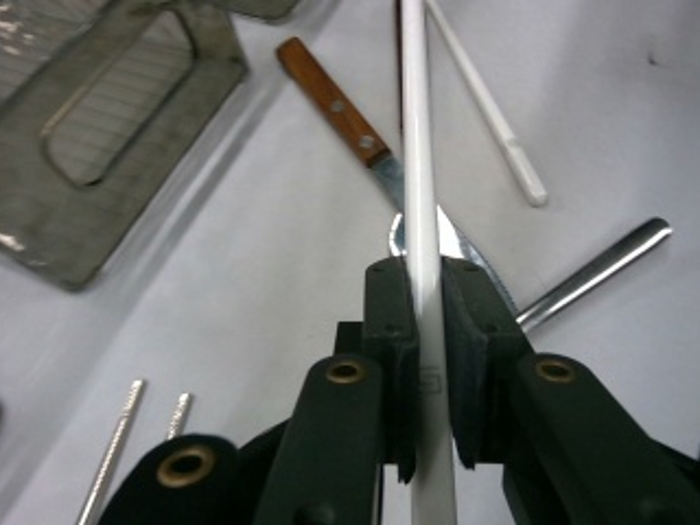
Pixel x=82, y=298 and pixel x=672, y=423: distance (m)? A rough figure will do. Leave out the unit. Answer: 0.23
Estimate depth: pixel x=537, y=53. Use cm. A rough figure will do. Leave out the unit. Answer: 24
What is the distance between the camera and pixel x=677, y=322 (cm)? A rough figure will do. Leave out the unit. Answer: 17
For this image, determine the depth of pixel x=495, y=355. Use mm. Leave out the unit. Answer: 73
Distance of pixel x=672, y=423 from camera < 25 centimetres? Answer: Yep.
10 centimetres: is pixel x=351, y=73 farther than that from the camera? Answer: Yep.
